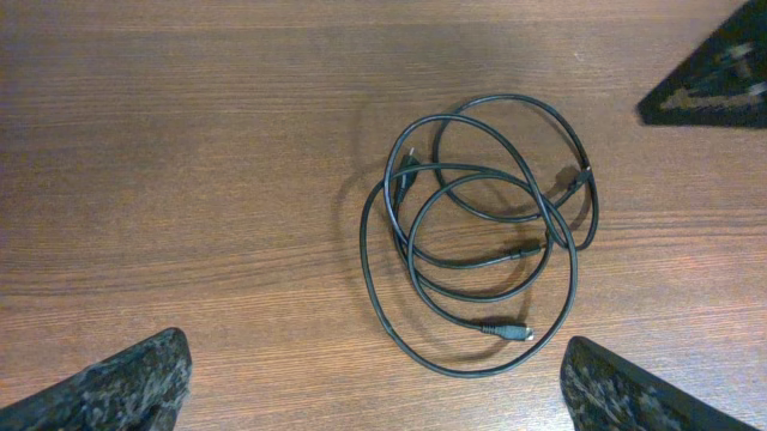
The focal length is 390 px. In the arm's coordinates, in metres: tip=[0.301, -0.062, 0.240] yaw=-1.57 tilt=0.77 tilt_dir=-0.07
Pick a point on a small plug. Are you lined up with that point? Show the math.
Small plug: pixel (515, 333)
Going straight down, the gripper lands at: (361, 346)
Gap right in the image ≈ 0.134 m
Gap up in the image ≈ 0.011 m
Image right, in the arm's axes = (cos(yaw), sin(yaw)) = (cos(-1.57), sin(-1.57)) = (0.001, -1.000)
Image up, in the arm's axes = (-sin(yaw), cos(yaw)) = (1.000, 0.001)
Move = gap right × image right + gap up × image up = 0.134 × (0.001, -1.000) + 0.011 × (1.000, 0.001) = (0.011, -0.134) m
New position = tip + move = (0.301, -0.062) + (0.011, -0.134) = (0.312, -0.196) m
Distance to move = √(0.011² + (-0.134)²) = 0.134 m
Lined up (within 0.02 m)? 0.134 ≥ 0.02, so no
